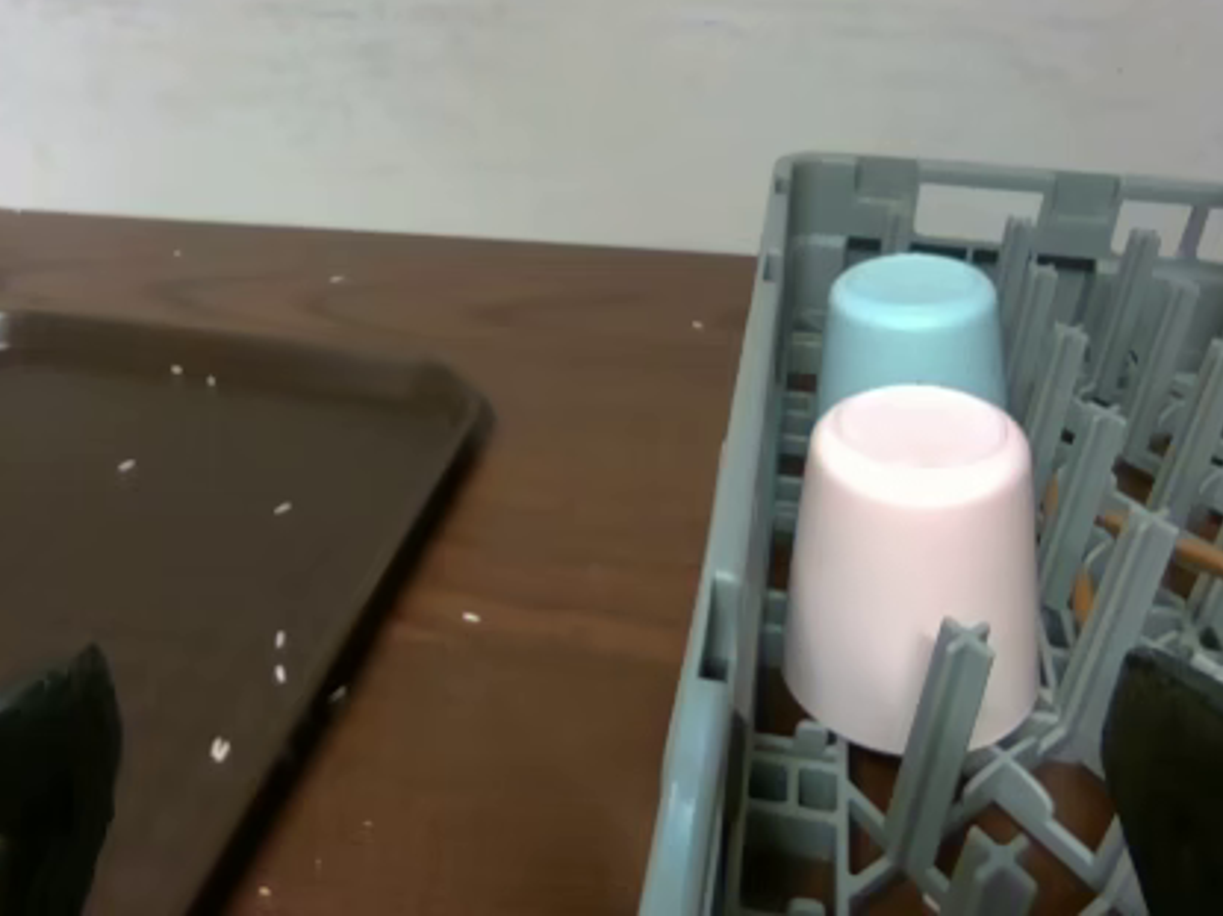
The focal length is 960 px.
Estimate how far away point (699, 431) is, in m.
0.443
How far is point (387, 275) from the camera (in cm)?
58.0
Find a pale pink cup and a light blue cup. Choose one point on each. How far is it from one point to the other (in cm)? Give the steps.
Pale pink cup: pixel (912, 558), depth ~ 23.7 cm
Light blue cup: pixel (912, 331), depth ~ 30.6 cm
Gap across the image ~ 6.3 cm
Depth gap = 30.6 - 23.7 = 6.9 cm
Straight-line distance = sqrt(gap across the image**2 + depth gap**2) = sqrt(6.3**2 + 6.9**2) = 9.3 cm
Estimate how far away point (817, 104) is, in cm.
56.8
